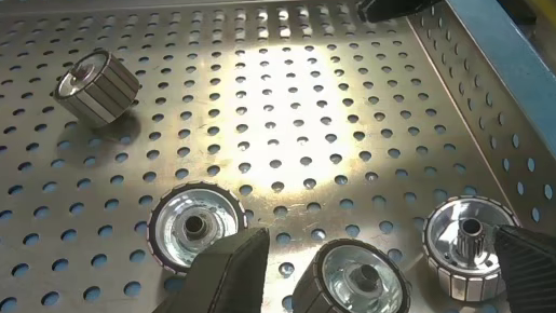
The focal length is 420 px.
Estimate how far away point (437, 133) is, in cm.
22.5
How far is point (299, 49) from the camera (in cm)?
27.2
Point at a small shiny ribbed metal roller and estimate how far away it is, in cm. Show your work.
Pixel: (97, 89)
Opposite edges: (73, 113), (122, 64)
Size in the image = √((122 - 73)² + (113 - 64)²) = 69 px
Actual size ≈ 3.4 cm
Depth = focal length · actual size / size in the image = 420 · 3.4 / 69 = 20.7 cm
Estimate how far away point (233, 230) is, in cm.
15.4
